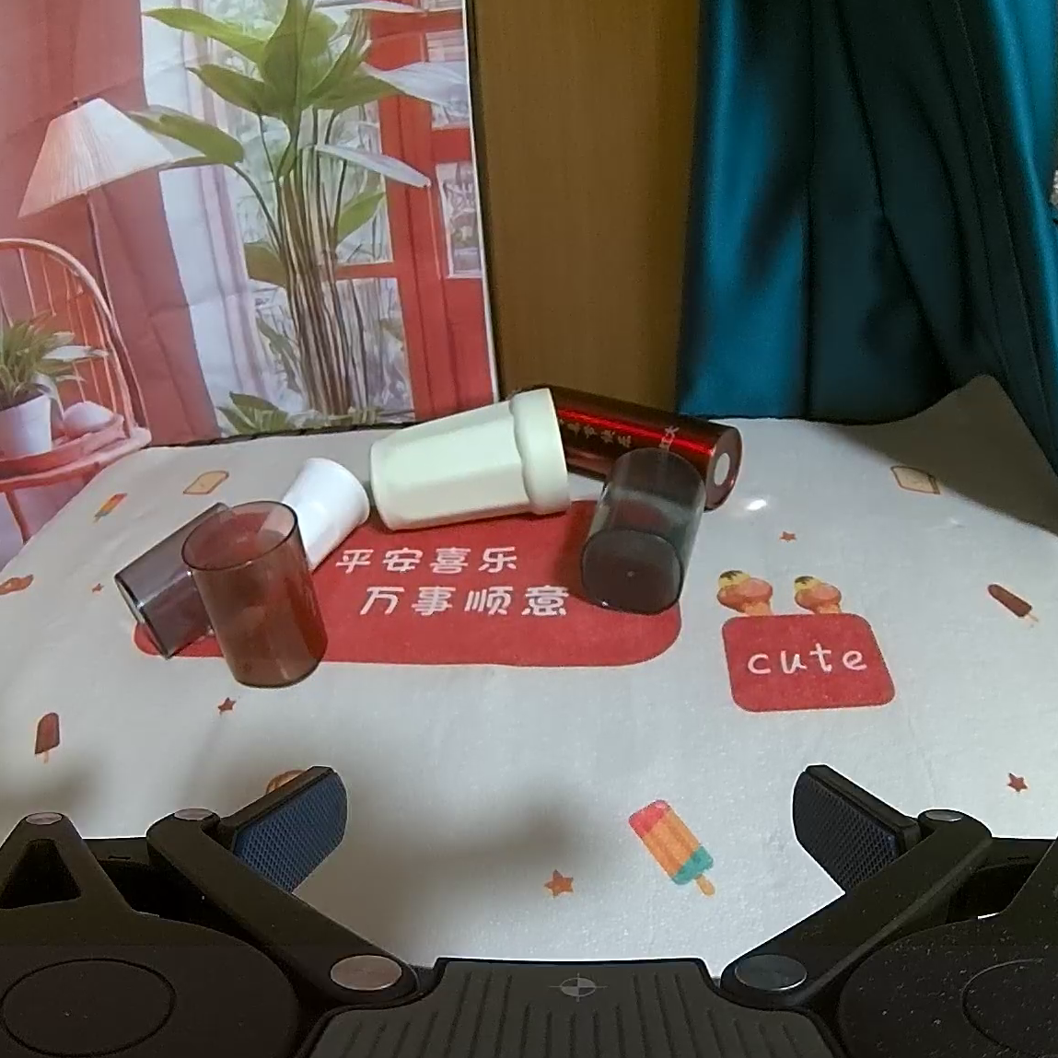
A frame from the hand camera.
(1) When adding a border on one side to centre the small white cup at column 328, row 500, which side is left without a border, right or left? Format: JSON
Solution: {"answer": "right"}
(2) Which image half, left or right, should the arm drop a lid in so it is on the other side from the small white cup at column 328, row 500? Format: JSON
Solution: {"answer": "right"}
